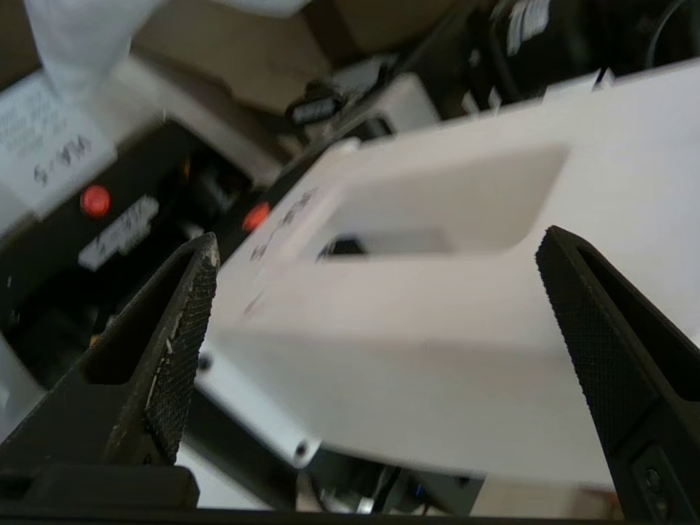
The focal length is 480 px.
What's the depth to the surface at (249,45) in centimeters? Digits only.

94.3

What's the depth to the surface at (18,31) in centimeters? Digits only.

65.5

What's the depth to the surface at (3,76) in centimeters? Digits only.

64.4

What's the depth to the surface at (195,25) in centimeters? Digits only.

85.8

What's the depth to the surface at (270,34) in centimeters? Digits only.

97.9

